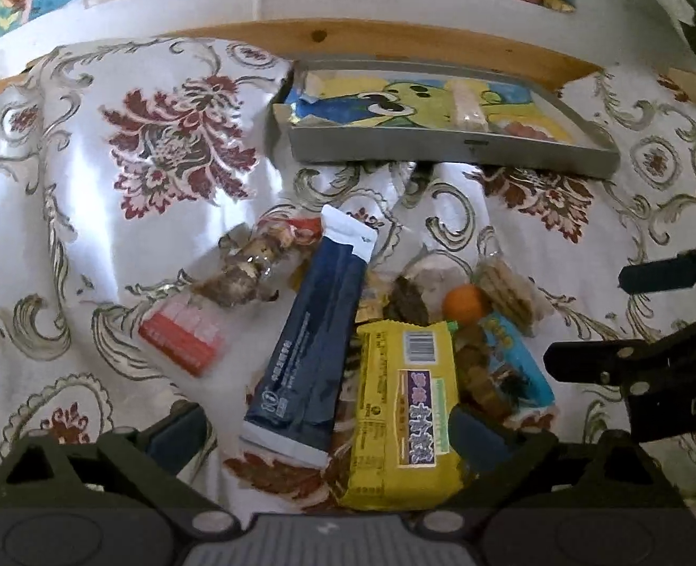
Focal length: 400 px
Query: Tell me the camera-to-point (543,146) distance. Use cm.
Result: 32.6 cm.
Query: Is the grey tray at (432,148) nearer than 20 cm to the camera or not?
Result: Nope.
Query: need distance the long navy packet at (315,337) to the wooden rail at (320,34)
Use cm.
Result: 45.6 cm.
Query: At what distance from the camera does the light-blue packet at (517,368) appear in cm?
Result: 19.7 cm.
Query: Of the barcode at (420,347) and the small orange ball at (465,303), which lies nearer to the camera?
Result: The barcode.
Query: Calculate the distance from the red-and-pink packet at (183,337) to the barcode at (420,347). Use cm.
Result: 13.0 cm.
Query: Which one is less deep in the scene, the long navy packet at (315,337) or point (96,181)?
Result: The long navy packet at (315,337).
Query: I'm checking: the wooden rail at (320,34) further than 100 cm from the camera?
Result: Nope.
